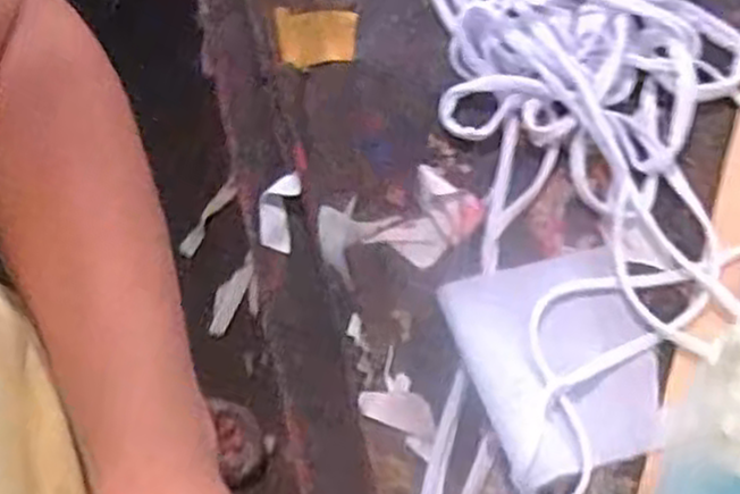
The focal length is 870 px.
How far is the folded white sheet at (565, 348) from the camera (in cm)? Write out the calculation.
Endpoints: (520, 265), (607, 467)
Real span ≈ 11.9 cm
Apparent span = √((607 - 520)² + (467 - 265)²) = 220 px
Depth = focal length · real span / apparent span = 870 · 11.9 / 220 = 47.1 cm
